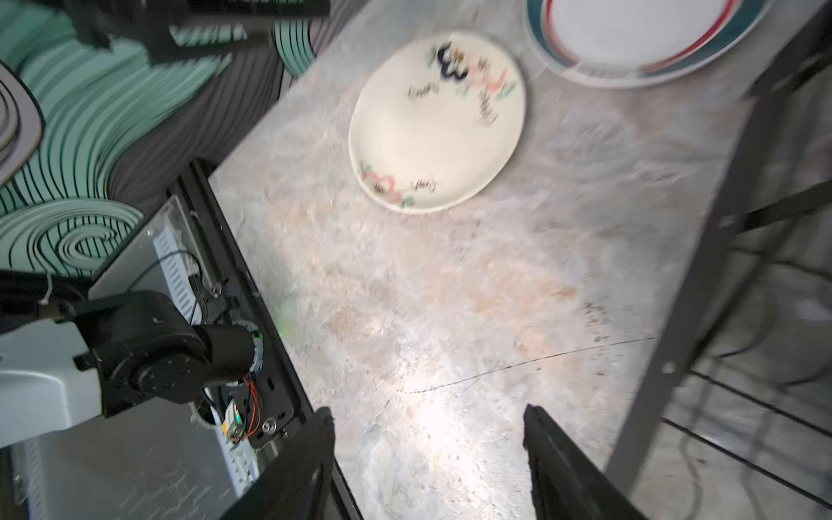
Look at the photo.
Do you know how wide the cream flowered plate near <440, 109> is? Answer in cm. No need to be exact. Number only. 21
